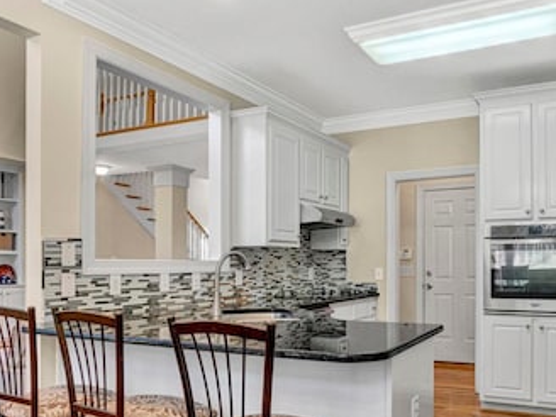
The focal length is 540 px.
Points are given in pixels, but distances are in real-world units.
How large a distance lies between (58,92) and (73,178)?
461 millimetres

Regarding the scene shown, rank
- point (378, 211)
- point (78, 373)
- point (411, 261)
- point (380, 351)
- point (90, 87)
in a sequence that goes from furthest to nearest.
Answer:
point (411, 261)
point (378, 211)
point (90, 87)
point (78, 373)
point (380, 351)

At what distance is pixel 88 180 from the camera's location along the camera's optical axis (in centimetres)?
316

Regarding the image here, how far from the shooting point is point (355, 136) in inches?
229

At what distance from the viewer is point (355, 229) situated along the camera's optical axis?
5782 mm

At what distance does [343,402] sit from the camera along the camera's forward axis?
2030mm

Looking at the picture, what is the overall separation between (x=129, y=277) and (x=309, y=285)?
2523 millimetres

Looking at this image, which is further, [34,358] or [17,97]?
[17,97]

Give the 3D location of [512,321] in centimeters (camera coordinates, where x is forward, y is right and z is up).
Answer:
(425, 190, -91)

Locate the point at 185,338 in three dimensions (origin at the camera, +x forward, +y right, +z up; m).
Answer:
(2.30, -0.39, -0.56)

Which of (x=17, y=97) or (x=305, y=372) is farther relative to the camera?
(x=17, y=97)

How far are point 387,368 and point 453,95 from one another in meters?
3.63

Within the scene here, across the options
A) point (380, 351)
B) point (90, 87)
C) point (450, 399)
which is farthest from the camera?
point (450, 399)

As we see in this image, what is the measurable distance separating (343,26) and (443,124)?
2150 mm

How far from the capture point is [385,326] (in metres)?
2.52

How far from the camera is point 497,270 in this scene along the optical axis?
4358mm

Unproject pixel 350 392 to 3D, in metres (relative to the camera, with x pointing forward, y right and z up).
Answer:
(2.02, 0.28, -0.71)

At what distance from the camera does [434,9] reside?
3.29 m

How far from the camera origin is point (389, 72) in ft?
14.4

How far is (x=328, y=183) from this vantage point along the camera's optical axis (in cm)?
539

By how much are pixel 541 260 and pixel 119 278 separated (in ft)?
10.4

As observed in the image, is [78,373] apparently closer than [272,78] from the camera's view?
Yes

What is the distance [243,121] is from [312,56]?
0.80 meters
